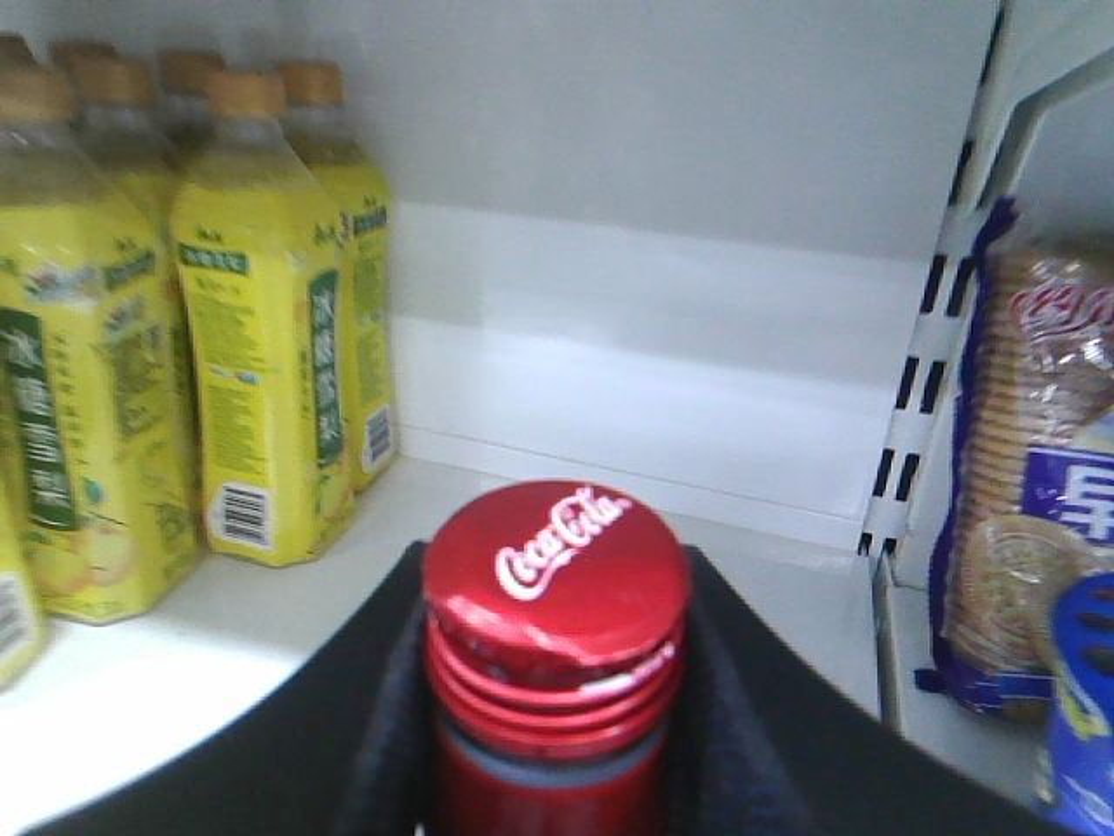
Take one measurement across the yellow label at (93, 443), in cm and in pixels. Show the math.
Physical span ≈ 16.9 cm
Endpoints: (67, 204), (113, 619)
Apparent span = √((113 − 67)² + (619 − 204)²) = 418 px
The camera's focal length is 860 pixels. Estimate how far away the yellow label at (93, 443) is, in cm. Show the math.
Distance = focal length × physical span ÷ apparent span = 860 × 16.9 ÷ 418 = 34.8 cm
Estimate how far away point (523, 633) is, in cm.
7.8
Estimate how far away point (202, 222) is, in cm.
34.6
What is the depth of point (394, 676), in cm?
8.1
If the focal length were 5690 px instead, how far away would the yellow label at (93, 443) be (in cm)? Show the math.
Distance = focal length × physical span ÷ apparent span = 5690 × 16.9 ÷ 418 = 230.1 cm
